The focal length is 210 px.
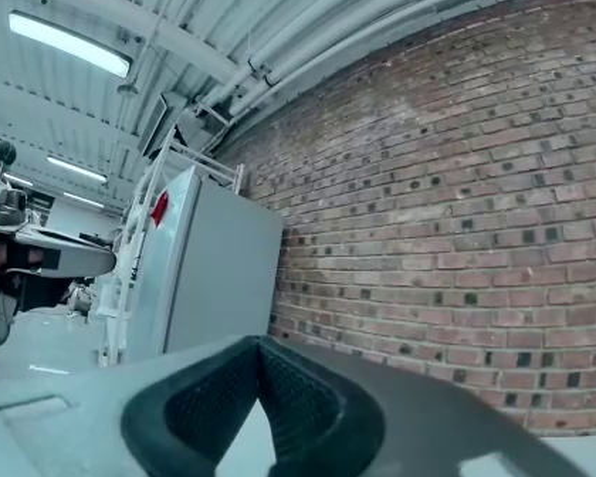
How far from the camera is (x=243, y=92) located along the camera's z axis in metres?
1.488

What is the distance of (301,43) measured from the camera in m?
1.115

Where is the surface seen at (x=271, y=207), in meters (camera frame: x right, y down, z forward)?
(-0.160, -0.190, 1.326)

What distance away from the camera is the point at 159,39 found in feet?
3.311

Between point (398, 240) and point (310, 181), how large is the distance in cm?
57.8

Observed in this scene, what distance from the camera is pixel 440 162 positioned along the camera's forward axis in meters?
0.762

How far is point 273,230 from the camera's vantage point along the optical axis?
1063 mm

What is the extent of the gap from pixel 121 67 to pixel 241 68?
3.251ft

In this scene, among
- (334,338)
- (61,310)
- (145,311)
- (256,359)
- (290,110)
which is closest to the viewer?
(256,359)

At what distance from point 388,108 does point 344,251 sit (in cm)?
73.6

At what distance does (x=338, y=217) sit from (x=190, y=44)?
167.9 centimetres

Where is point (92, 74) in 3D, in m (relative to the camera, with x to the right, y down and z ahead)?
(-1.982, -1.685, 1.217)

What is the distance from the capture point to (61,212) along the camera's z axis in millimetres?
2495

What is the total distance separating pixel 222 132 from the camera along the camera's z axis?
186.7 centimetres

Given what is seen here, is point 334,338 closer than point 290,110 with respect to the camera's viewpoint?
Yes

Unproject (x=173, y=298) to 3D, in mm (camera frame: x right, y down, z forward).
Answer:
(-418, 214, 649)

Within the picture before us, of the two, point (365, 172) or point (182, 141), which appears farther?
point (182, 141)

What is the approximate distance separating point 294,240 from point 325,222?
0.199 meters

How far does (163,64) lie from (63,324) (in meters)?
3.030

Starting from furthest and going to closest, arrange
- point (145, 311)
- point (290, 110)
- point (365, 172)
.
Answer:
point (290, 110)
point (365, 172)
point (145, 311)

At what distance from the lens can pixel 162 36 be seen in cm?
99.6

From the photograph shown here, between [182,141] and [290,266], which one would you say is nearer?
[290,266]

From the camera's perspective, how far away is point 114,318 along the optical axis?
129.8 cm
